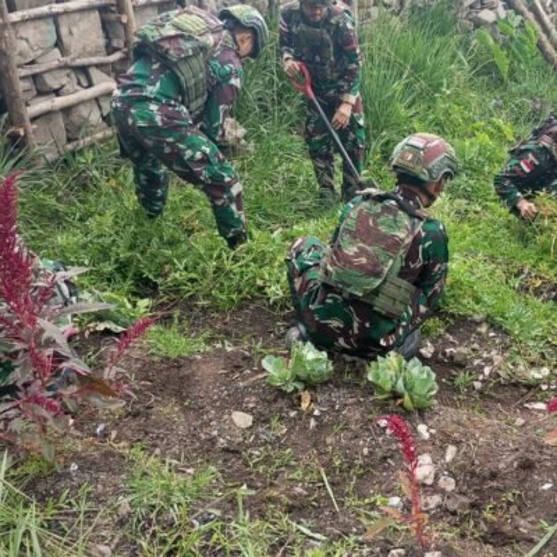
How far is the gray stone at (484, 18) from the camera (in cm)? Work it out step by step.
Edge pixels: (470, 21), (495, 12)
Actual size ≈ 28.2 cm
Size in the image = √((495 - 470)² + (21 - 12)²) = 27 px
Focal length ≈ 750 px
Depth = focal length × actual size / size in the image = 750 × 28.2 / 27 = 783.3 cm
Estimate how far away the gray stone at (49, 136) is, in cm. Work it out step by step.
Edge pixels: (55, 111), (55, 156)
Actual size ≈ 29.1 cm
Size in the image = 156 - 111 = 45 px
Depth = focal length × actual size / size in the image = 750 × 29.1 / 45 = 485.0 cm
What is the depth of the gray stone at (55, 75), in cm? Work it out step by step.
Edge pixels: (42, 54), (60, 89)
Actual size ≈ 25.7 cm
Size in the image = √((60 - 42)² + (89 - 54)²) = 39 px
Depth = focal length × actual size / size in the image = 750 × 25.7 / 39 = 494.2 cm
